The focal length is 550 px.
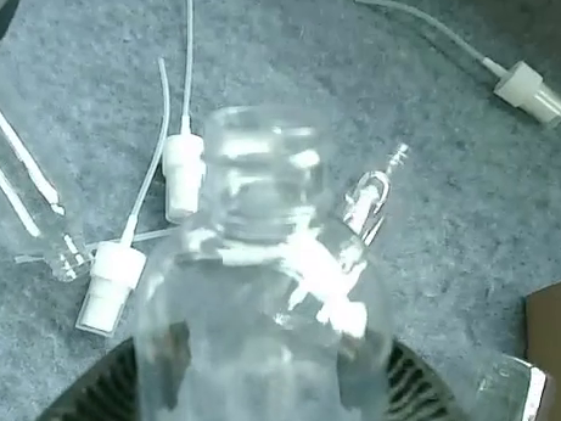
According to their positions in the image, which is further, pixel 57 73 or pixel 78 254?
pixel 57 73

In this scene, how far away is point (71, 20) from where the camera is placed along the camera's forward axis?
0.309 metres

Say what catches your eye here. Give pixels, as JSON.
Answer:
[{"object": "uncapped bottle", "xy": [267, 307]}]

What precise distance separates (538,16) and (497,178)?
0.132 m

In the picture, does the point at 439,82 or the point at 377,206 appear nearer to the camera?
the point at 377,206

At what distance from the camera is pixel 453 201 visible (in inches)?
12.60

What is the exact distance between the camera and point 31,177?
272mm

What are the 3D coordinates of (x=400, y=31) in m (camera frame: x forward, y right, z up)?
(0.357, 0.076, 0.113)

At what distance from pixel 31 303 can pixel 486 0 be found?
339 mm

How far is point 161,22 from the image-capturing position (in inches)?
12.65

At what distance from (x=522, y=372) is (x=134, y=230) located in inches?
7.60

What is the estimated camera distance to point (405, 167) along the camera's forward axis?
321 mm

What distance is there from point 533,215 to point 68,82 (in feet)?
0.896

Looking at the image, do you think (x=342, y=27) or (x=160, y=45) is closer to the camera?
(x=160, y=45)

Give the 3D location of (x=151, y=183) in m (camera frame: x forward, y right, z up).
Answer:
(0.284, -0.067, 0.014)

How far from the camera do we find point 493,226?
12.58 inches

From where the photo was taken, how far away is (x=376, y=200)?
308mm

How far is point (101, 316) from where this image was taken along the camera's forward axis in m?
0.240
